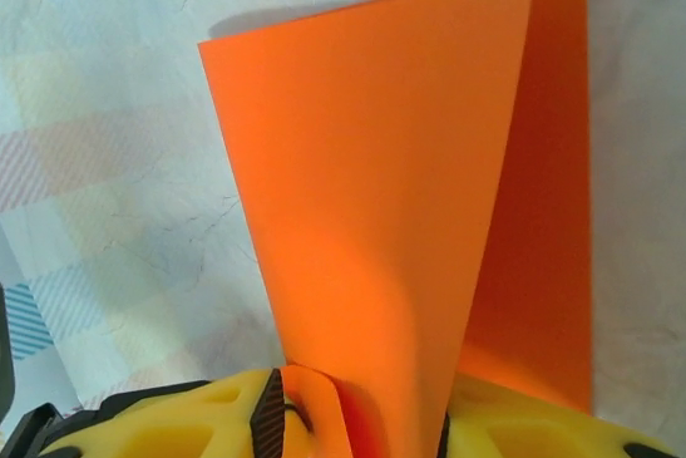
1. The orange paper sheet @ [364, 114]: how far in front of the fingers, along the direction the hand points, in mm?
approximately 28 mm
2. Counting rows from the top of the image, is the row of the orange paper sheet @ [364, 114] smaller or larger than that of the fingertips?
smaller
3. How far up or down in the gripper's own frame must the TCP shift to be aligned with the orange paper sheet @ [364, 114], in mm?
46 mm up
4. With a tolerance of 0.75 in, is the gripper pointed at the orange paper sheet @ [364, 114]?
nope
